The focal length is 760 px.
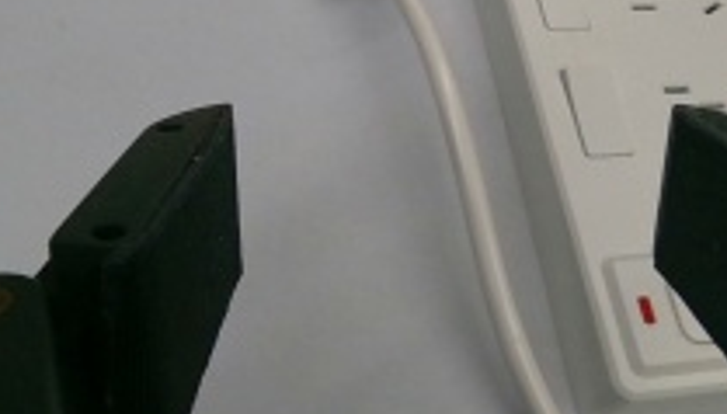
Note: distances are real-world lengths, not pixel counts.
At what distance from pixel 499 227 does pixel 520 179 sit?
16 millimetres

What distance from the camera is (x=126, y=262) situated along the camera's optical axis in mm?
73

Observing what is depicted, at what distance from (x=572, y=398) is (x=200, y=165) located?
0.133 meters

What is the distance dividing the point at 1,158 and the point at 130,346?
159mm

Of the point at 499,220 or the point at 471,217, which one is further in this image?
the point at 499,220

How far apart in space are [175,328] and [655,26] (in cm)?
18.6

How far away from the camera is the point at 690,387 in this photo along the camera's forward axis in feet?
0.551

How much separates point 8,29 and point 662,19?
19.9 cm

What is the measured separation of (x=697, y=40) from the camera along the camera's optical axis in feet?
0.710

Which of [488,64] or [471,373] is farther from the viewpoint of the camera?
[488,64]

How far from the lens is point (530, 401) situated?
0.582 feet

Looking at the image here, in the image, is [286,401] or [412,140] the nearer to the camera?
[286,401]

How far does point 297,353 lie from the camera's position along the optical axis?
7.55 inches

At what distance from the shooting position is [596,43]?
0.699ft

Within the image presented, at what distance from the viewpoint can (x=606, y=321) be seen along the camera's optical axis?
17.3cm

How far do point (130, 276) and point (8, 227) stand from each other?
0.481 feet

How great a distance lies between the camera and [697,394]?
0.169 metres

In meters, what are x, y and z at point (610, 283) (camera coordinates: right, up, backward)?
(0.058, -0.018, -0.177)

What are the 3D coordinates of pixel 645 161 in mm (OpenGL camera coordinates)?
(74, 12, -195)

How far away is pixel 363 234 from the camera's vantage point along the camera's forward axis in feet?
0.685

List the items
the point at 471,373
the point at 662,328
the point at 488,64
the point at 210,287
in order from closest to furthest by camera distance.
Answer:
the point at 210,287
the point at 662,328
the point at 471,373
the point at 488,64

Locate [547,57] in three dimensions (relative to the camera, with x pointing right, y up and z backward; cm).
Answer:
(5.3, 4.3, -21.0)

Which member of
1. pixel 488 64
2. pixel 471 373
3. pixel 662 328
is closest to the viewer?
pixel 662 328
